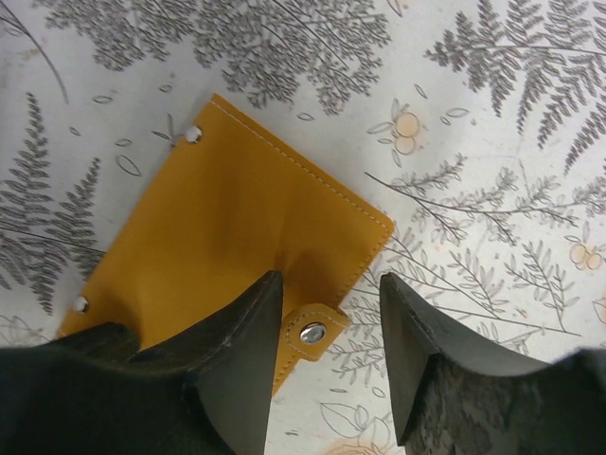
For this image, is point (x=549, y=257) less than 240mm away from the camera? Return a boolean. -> True
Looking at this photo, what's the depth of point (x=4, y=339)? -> 159mm, roughly.
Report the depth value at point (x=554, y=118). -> Depth: 169mm.
